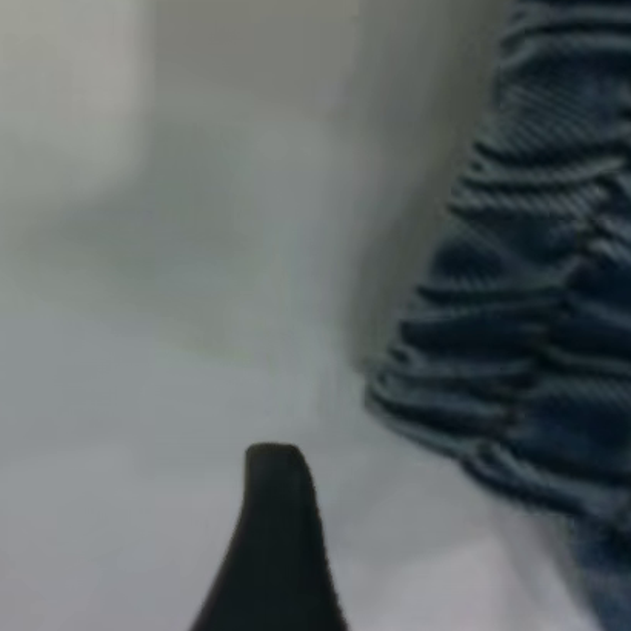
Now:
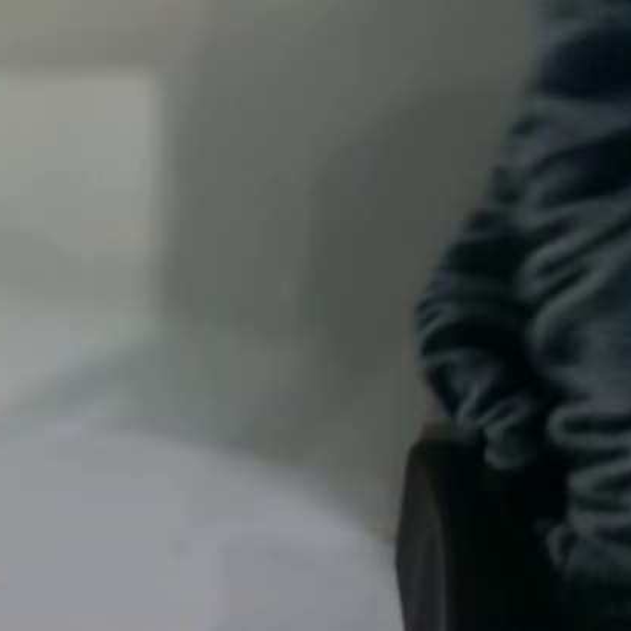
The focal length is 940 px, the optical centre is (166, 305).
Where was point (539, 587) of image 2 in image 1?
on the gripper
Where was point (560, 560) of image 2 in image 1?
on the gripper
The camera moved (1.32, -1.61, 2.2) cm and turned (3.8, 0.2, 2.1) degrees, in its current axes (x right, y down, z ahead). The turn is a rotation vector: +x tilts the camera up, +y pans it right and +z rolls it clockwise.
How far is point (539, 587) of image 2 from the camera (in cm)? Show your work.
Match in image 1: it moves with the camera, so can't triangulate
Depth by eye ≈ 9.5 cm
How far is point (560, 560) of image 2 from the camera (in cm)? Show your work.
Match in image 1: it moves with the camera, so can't triangulate
Depth by eye ≈ 10.9 cm
